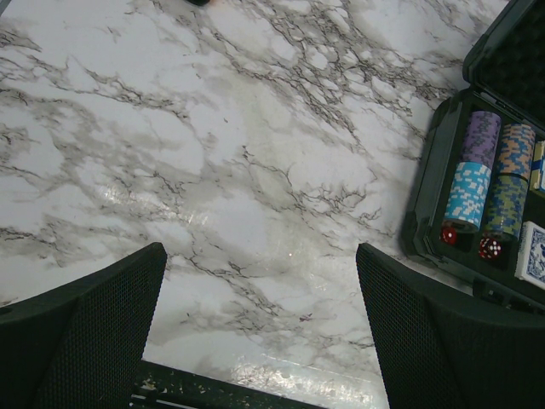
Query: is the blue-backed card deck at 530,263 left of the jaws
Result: No.
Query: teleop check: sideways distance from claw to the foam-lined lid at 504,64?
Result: 27.8 cm right, more or less.
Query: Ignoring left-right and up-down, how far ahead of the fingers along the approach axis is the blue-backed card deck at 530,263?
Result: Roughly 10.2 cm ahead of the tips.
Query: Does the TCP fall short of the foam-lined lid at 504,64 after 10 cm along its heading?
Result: Yes.
